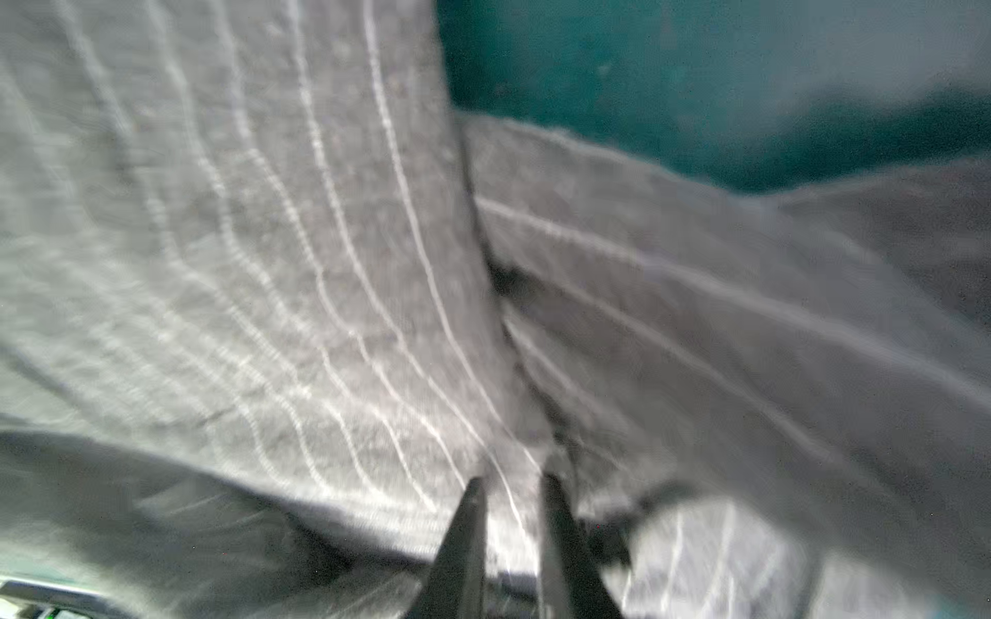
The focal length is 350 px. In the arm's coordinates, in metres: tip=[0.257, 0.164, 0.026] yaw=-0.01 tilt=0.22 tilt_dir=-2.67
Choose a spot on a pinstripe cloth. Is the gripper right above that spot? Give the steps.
Pinstripe cloth: pixel (273, 364)
Spot straight below the gripper: (500, 479)
Offset right in the picture ≈ -0.062 m
Offset up in the picture ≈ 0.029 m
Picture right, in the arm's axes = (cos(yaw), sin(yaw)) = (cos(-0.01), sin(-0.01)) = (1.000, -0.010)
Picture up, in the arm's axes = (-sin(yaw), cos(yaw)) = (0.010, 1.000)
Move = offset right · picture right + offset up · picture up = -0.062 · (1.000, -0.010) + 0.029 · (0.010, 1.000) = (-0.062, 0.030) m
Goal = tip + move = (0.257, 0.164) + (-0.062, 0.030) = (0.195, 0.194) m
Distance to move = √((-0.062)² + 0.030²) = 0.069 m
Lined up (within 0.02 m)? 0.069 ≥ 0.02, so no
